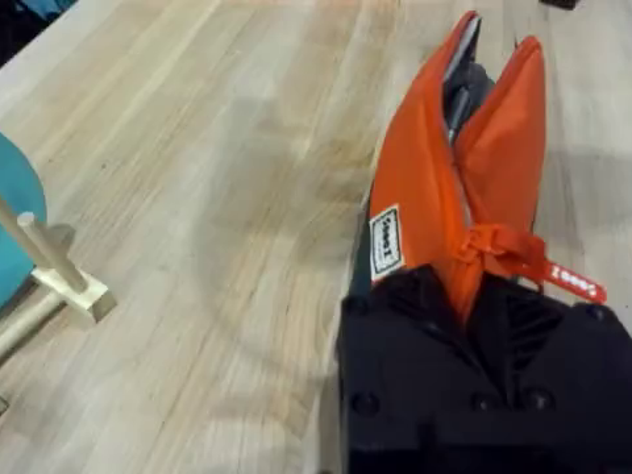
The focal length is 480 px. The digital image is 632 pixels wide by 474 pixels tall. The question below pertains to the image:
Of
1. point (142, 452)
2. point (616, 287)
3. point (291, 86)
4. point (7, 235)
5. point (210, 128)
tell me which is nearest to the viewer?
point (142, 452)

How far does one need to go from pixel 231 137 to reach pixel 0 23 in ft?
6.411

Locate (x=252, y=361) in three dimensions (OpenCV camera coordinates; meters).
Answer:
(-0.032, 0.063, 0.243)

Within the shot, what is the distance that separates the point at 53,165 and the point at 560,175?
0.348 meters

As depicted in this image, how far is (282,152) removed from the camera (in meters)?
0.341

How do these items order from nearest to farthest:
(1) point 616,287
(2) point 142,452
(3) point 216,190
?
(2) point 142,452 → (1) point 616,287 → (3) point 216,190

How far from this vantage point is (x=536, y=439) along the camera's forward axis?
0.093 m

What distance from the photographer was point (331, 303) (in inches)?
10.40

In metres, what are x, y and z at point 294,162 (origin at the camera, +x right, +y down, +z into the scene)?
(-0.015, -0.052, 0.334)

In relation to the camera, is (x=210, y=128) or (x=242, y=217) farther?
(x=210, y=128)

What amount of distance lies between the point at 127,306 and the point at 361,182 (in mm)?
164

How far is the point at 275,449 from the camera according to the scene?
8.54 inches

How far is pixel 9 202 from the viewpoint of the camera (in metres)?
0.236

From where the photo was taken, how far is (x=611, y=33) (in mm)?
449

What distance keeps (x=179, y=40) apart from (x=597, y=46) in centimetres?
37.8

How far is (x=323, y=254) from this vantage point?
0.935ft

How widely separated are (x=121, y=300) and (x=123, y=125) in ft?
0.501

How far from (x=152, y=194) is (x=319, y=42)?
0.217m

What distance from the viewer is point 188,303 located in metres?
0.264

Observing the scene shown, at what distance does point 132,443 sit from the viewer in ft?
0.717

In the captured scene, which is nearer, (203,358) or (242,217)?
(203,358)

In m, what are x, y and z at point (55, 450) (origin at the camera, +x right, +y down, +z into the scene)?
(-0.116, 0.096, 0.217)

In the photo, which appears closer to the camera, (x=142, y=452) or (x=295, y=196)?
(x=142, y=452)
